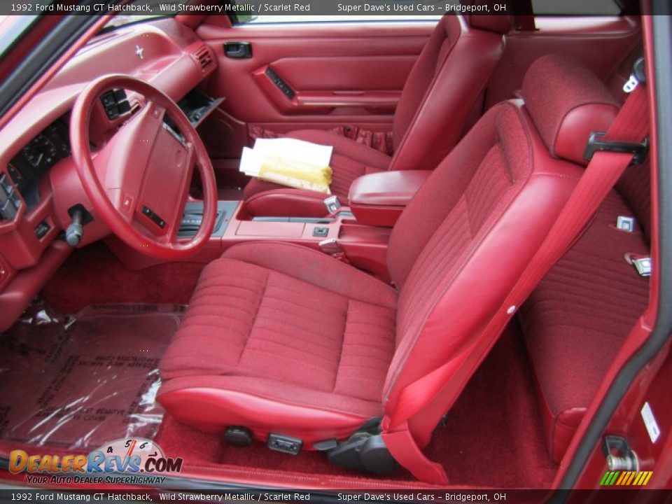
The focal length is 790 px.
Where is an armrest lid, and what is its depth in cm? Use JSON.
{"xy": [387, 187], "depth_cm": 173.4}
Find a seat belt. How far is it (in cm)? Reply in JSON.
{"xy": [535, 271], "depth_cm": 112.5}
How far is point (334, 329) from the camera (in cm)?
152.6
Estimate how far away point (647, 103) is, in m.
1.018
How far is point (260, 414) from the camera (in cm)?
135.1
